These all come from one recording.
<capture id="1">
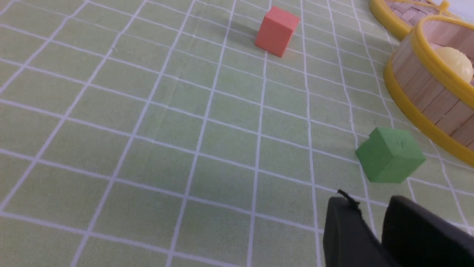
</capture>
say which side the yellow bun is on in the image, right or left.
Right
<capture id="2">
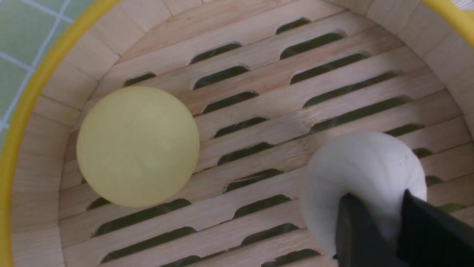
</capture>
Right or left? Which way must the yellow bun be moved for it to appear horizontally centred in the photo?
Right
